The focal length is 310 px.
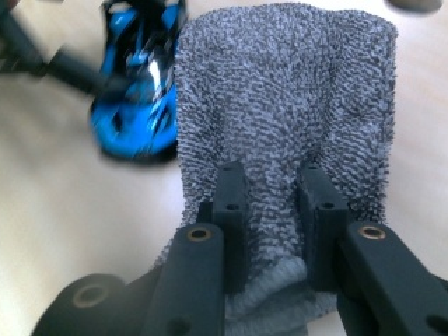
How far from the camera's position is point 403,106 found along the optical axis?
20.1 centimetres

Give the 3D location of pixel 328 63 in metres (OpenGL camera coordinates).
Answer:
(0.034, 0.034, -0.096)

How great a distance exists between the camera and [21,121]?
231 millimetres

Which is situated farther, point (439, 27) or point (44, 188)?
point (439, 27)

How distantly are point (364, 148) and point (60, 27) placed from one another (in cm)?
30.9

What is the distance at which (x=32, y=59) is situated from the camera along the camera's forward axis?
6.34 inches

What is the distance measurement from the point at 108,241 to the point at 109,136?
0.062 meters

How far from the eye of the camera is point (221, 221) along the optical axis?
0.065 meters

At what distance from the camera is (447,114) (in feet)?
0.635

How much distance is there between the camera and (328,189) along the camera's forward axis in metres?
0.070

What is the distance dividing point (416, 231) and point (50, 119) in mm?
249

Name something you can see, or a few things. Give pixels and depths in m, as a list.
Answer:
- grey cloth (289, 98): 0.093 m

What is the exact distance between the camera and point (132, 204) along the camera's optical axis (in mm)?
183

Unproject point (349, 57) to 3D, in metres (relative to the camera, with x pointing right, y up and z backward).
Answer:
(0.041, 0.036, -0.096)

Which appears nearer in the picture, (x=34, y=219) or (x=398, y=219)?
(x=398, y=219)

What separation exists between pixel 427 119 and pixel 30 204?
258 millimetres

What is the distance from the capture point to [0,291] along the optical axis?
0.164m

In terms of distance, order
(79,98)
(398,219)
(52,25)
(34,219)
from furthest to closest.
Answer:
(52,25) > (79,98) > (34,219) > (398,219)
